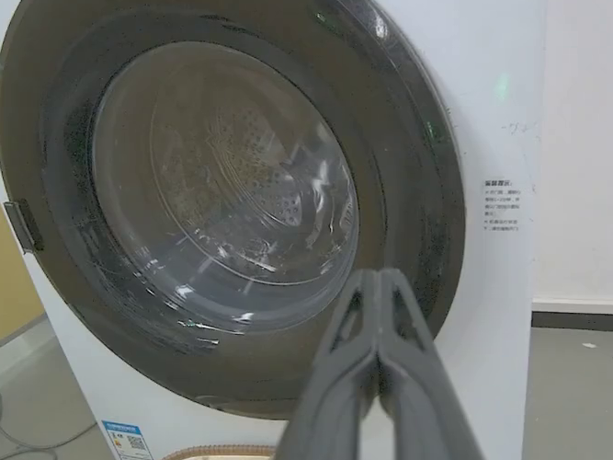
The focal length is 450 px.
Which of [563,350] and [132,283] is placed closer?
[132,283]

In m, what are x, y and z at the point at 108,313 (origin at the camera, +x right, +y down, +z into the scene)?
(-0.230, 0.099, 0.551)

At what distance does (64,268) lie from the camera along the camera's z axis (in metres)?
0.55

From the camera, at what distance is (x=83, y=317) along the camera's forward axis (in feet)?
1.86

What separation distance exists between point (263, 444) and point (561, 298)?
0.67 meters

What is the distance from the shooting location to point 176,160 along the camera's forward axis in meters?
0.52

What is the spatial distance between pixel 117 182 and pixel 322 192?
0.24 metres

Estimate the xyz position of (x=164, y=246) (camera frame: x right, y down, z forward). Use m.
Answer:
(-0.171, 0.021, 0.574)

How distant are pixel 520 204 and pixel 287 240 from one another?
25.8 centimetres

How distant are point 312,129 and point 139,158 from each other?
210 mm

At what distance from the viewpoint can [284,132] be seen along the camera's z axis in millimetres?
461

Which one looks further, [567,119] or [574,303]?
[574,303]

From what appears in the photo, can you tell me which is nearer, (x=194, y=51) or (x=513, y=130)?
(x=513, y=130)

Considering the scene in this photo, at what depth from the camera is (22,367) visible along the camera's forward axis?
117.8cm

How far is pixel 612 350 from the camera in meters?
0.81

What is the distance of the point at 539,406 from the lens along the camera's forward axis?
2.379 ft

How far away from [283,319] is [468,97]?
312mm

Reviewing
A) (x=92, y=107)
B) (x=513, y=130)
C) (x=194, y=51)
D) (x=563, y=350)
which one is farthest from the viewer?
(x=563, y=350)

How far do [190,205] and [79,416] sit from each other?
2.175ft

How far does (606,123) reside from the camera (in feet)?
2.37

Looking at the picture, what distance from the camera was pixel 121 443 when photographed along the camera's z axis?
70.6cm

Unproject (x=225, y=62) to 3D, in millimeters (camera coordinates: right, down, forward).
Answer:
(-73, -152, 432)

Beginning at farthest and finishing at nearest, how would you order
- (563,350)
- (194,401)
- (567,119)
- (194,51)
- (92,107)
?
(563,350)
(567,119)
(194,401)
(92,107)
(194,51)
